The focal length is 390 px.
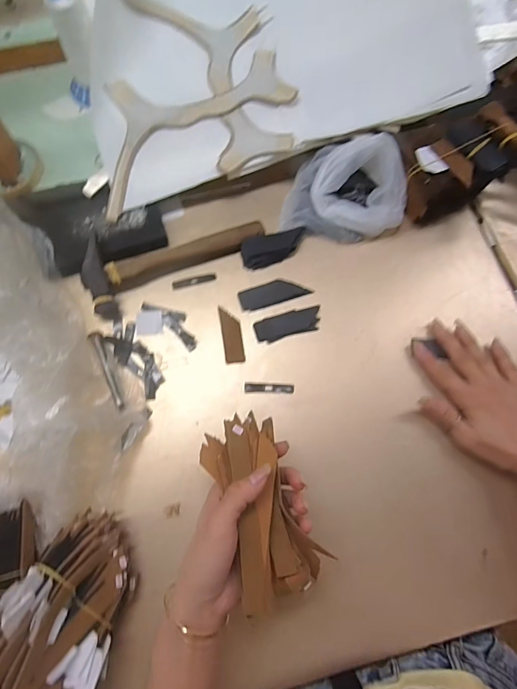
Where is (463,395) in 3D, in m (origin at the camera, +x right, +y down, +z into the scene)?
(0.208, 0.053, 0.409)

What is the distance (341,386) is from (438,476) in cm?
13.0

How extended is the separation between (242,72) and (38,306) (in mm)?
379

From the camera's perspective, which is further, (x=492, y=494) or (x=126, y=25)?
(x=126, y=25)

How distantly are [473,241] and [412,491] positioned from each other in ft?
1.00

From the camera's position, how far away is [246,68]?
1.610ft

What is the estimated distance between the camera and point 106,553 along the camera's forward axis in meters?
0.34

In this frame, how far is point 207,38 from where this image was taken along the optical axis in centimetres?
49.3

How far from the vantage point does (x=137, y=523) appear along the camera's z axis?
37.6 cm

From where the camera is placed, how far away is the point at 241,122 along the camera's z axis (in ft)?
1.55

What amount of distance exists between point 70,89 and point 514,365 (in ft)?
2.03

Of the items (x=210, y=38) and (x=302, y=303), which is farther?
(x=210, y=38)

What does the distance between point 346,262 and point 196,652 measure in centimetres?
40.5

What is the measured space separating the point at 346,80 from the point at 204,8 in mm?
203

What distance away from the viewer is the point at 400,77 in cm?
48.9

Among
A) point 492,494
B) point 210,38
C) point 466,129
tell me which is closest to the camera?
point 492,494

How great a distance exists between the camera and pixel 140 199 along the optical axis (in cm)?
45.6

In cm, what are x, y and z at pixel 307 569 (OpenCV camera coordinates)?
(3.8, 17.9, 30.7)

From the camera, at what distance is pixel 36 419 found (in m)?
0.35

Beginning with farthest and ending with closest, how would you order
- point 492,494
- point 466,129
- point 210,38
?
point 210,38, point 466,129, point 492,494

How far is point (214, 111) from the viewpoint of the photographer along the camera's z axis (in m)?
0.47

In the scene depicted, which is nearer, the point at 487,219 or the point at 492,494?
the point at 492,494

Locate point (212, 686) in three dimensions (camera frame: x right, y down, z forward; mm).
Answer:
(-36, 269, 299)
